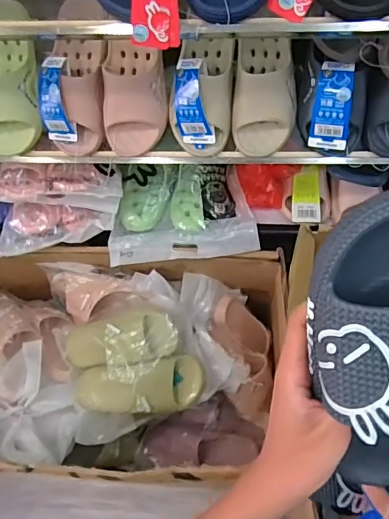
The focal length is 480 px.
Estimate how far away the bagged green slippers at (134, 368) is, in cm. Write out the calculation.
Endpoints: (67, 361), (198, 362)
Actual size ≈ 27.3 cm
Size in pixels = √((198 - 67)² + (362 - 361)²) = 131 px
Distance = focal length · actual size / size in pixels = 480 · 27.3 / 131 = 100.0 cm
